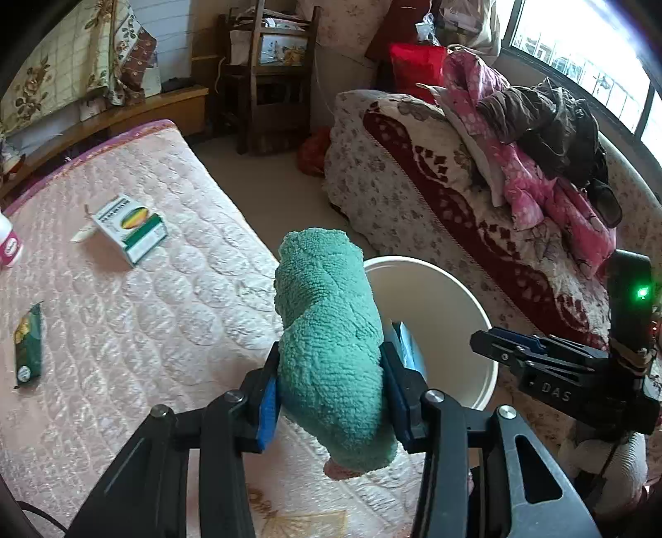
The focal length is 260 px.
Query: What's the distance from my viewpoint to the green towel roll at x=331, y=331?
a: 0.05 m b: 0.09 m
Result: b
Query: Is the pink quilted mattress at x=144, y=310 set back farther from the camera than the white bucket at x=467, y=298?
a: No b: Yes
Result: a
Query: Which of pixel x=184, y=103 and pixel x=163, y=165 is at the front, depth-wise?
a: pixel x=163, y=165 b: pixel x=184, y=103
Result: a
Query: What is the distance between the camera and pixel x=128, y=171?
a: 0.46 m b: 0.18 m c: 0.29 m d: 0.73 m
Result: c
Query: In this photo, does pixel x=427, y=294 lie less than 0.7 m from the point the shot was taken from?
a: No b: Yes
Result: b
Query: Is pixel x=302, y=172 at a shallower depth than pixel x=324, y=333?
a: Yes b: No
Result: b
